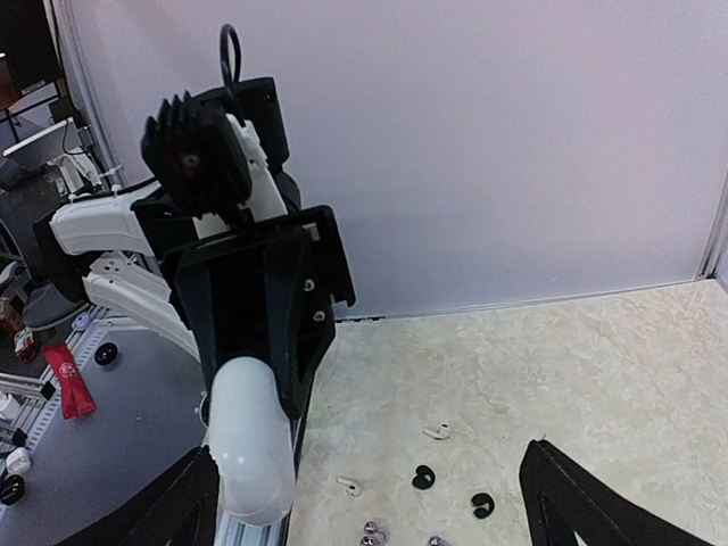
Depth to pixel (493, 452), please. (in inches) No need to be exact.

Approx. 15 in

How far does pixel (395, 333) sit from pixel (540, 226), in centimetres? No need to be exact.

Approx. 27 cm

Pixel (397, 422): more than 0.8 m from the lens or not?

No

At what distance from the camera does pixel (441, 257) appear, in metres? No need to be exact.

Approx. 0.57 m

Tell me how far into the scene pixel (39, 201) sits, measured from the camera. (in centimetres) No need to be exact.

Approx. 153 cm

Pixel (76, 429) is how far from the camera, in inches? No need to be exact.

Approx. 18 in

